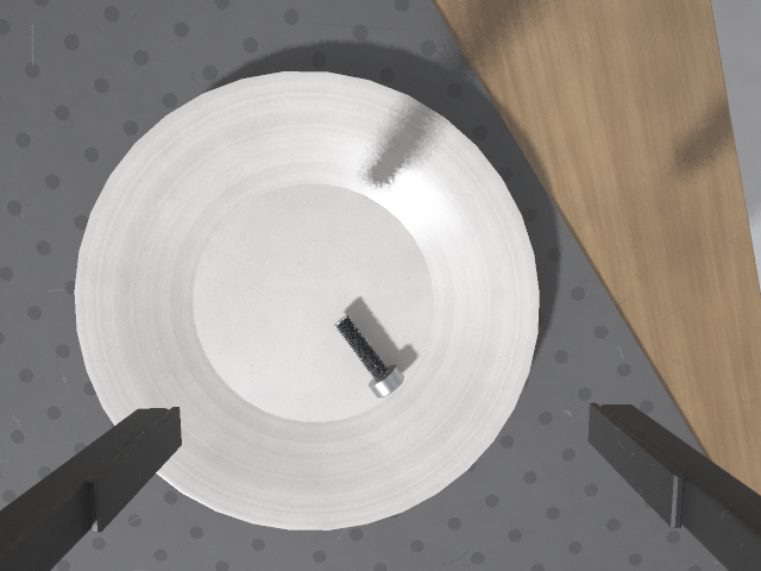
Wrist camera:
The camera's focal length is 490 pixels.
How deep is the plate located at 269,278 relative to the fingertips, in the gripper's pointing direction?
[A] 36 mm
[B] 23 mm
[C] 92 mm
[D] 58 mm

[C] 92 mm

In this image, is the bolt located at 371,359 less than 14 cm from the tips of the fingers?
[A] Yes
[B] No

[A] Yes

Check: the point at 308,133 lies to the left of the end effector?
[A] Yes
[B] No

[A] Yes

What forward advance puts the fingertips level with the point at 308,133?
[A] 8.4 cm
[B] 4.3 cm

[A] 8.4 cm

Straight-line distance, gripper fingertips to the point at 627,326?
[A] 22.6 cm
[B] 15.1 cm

[B] 15.1 cm

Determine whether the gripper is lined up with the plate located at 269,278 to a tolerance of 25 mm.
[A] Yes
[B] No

[B] No

